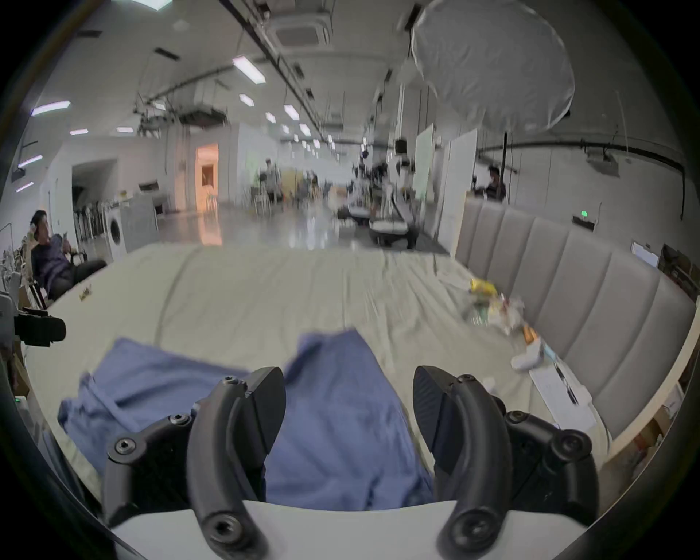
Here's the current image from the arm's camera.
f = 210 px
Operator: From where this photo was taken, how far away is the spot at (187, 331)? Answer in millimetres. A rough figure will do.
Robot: about 382 millimeters
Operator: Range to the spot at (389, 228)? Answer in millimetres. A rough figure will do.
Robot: about 2730 millimeters
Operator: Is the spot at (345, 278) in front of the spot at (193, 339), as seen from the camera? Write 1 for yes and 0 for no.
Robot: 0
